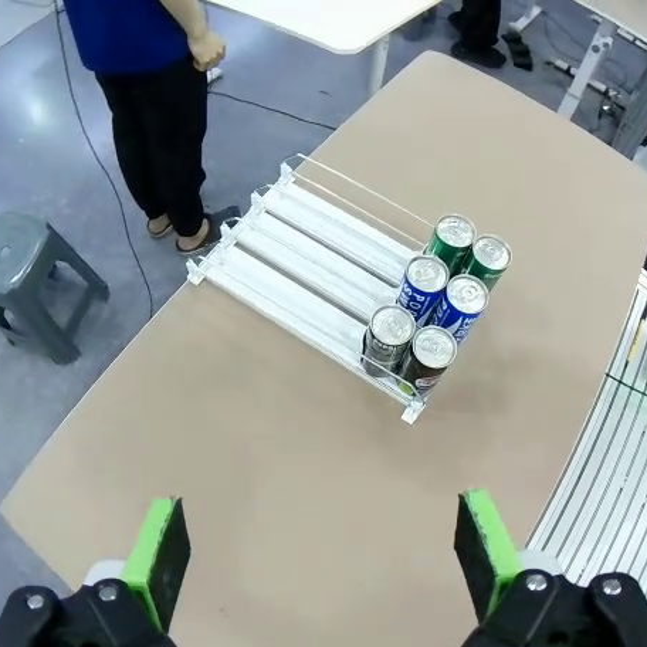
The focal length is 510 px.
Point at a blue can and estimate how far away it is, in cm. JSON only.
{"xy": [426, 277], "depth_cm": 58.4}
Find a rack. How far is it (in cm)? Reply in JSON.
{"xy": [310, 266], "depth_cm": 73.7}
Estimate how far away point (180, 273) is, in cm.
175.1
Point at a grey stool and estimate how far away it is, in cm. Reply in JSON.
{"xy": [13, 258], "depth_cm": 125.9}
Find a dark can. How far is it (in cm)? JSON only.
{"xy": [388, 334], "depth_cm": 57.3}
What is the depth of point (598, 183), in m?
0.853
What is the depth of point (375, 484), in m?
0.629
